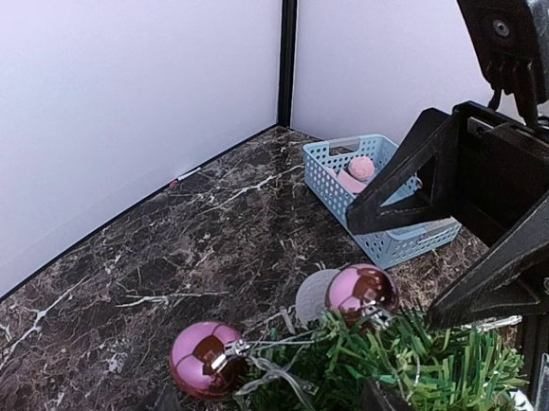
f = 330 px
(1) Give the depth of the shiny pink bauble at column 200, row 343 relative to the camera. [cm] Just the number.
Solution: 17.0
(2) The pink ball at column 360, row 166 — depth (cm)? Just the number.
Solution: 66.1
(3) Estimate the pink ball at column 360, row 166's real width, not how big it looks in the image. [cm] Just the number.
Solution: 5.6
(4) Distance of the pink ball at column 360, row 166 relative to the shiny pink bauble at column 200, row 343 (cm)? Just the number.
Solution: 58.1
